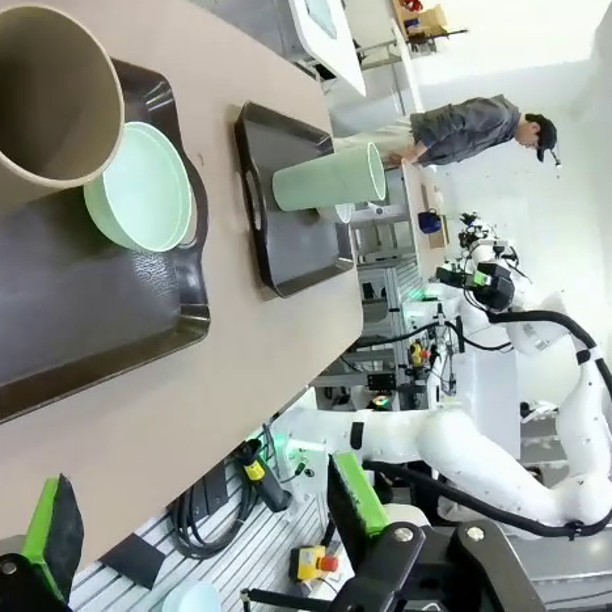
Prompt: For the green cup at [347, 176], the stationary target, which direction must the mint-green bowl at [138, 202] be moved horizontally in the image?
Options: left | right
Response: right

Prompt: Is the mint-green bowl at [138, 202] positioned on the right or on the left of the tan cup at [19, 123], as seen in the image?
Options: left | right
Response: right

Prompt: Does the green cup at [347, 176] measure narrower than 4.1 cm?
Options: No | Yes
Response: No

Prompt: What is the depth of the mint-green bowl at [138, 202] relative to the green cup at [347, 176], as seen from the camera: farther or closer?
Options: closer | farther
Response: closer

Prompt: With respect to the mint-green bowl at [138, 202], where is the tan cup at [19, 123] in depth from the camera: closer or farther?
Options: closer | farther
Response: closer

